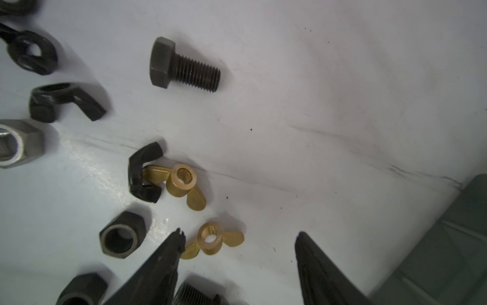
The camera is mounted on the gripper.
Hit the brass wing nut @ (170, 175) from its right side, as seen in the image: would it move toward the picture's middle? No
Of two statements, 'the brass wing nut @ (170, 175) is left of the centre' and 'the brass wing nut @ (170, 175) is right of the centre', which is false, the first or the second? The second
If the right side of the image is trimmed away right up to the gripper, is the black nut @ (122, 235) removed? No
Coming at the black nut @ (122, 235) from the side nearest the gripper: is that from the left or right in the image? Right
